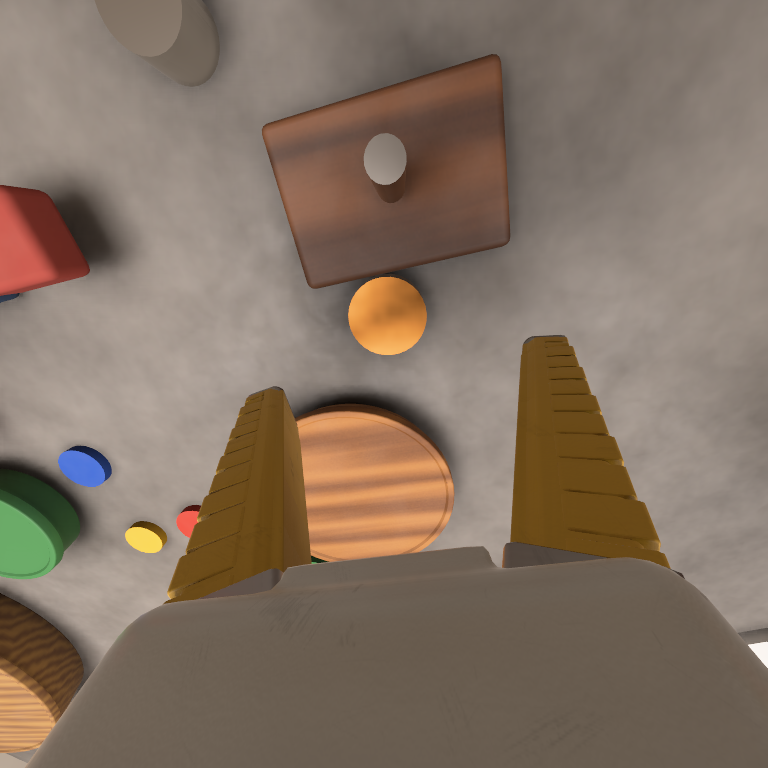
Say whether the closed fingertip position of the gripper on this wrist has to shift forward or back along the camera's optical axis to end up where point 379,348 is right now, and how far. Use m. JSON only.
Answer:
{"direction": "forward", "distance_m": 0.060}

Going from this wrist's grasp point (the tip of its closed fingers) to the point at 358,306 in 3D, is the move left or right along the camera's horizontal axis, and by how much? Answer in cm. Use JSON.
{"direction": "left", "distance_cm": 2.7}

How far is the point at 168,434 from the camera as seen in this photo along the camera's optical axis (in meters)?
0.29

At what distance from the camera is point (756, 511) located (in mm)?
295

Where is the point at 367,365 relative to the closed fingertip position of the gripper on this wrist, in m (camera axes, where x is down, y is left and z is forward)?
(-0.016, 0.023, 0.087)

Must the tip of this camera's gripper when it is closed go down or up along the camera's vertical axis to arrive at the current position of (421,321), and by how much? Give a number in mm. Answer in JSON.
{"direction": "up", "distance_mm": 44}

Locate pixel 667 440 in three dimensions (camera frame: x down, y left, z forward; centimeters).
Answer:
(4.8, -24.0, 26.9)

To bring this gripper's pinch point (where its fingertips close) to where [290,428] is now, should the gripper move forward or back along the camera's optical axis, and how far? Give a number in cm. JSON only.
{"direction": "back", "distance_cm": 2.4}

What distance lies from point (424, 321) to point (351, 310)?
0.166ft

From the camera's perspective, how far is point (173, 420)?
288mm

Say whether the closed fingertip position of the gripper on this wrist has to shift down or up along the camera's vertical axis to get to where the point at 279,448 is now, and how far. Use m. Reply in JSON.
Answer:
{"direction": "down", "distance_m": 0.022}

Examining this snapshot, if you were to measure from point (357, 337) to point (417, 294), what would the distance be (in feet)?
0.17

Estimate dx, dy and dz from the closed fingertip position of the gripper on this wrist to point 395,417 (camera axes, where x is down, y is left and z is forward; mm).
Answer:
(25, 0, 78)

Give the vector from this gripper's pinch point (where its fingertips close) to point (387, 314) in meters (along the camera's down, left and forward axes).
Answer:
(-0.049, 0.007, 0.049)

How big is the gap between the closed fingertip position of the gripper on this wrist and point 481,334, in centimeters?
10.4

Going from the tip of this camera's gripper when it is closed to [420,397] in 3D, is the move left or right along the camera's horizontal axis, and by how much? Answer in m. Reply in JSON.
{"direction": "right", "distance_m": 0.021}

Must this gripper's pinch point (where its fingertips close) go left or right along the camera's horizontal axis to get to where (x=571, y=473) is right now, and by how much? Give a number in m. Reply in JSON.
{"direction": "right", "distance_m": 0.032}

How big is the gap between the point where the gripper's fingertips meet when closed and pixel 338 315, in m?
0.10

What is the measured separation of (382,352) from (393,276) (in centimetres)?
5.2

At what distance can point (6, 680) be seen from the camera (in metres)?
0.39
